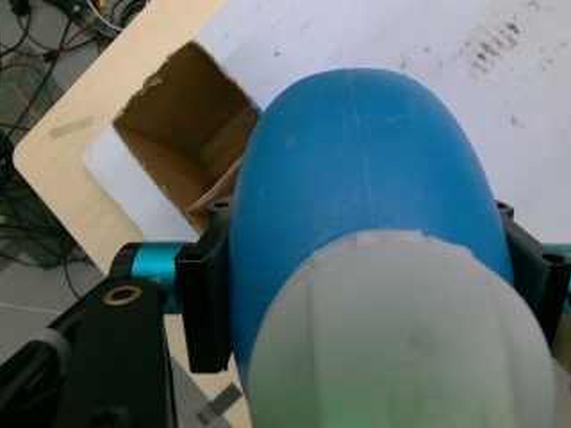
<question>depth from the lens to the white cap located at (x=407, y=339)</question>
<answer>57 millimetres</answer>
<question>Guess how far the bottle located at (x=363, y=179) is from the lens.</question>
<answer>83 millimetres</answer>
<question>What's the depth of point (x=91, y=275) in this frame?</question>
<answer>1289 millimetres</answer>
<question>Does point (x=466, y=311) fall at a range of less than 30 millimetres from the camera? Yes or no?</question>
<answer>no</answer>
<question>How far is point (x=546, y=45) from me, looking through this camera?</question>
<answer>396 millimetres</answer>
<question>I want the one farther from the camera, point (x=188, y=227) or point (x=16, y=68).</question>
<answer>point (x=16, y=68)</answer>
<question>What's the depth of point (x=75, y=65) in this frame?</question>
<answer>1318 millimetres</answer>
